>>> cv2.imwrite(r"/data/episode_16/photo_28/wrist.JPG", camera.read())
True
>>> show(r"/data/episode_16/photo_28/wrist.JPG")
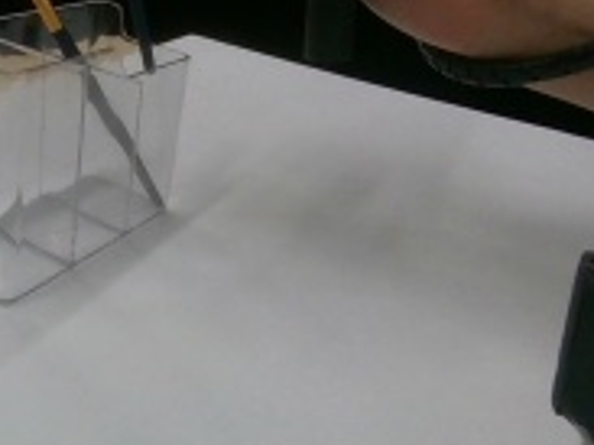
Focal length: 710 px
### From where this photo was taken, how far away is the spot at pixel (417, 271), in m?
0.381m

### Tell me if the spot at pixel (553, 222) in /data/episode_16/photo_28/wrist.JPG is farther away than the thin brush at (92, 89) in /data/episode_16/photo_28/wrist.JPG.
Yes

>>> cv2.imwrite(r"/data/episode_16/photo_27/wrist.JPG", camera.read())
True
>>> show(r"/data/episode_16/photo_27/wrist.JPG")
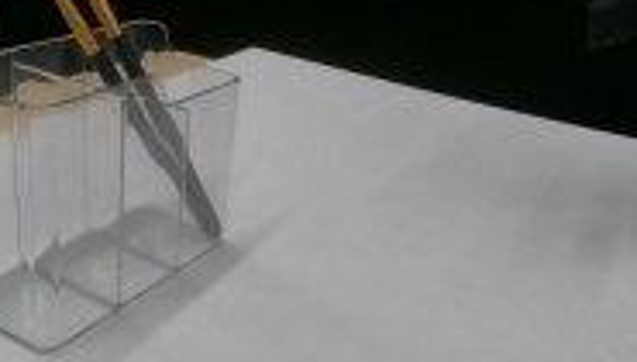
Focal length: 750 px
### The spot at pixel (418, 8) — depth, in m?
1.012m

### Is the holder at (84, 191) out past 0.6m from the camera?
No

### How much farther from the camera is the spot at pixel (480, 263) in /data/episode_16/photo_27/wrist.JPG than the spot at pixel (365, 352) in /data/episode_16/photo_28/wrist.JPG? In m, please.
0.088m

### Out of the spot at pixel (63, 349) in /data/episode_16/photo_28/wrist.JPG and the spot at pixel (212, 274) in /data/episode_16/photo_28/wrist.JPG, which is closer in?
The spot at pixel (63, 349) in /data/episode_16/photo_28/wrist.JPG

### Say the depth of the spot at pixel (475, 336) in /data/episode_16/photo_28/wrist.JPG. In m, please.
0.338m

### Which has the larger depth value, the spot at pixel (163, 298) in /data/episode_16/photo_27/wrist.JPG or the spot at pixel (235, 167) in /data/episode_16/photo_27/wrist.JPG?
The spot at pixel (235, 167) in /data/episode_16/photo_27/wrist.JPG

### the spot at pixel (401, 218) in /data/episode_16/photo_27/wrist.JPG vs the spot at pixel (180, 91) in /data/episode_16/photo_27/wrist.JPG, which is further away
The spot at pixel (401, 218) in /data/episode_16/photo_27/wrist.JPG

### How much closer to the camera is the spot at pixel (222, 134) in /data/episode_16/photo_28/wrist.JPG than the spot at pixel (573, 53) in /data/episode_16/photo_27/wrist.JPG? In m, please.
0.423m

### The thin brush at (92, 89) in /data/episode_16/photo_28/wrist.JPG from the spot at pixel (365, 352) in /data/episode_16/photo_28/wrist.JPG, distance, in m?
0.158m

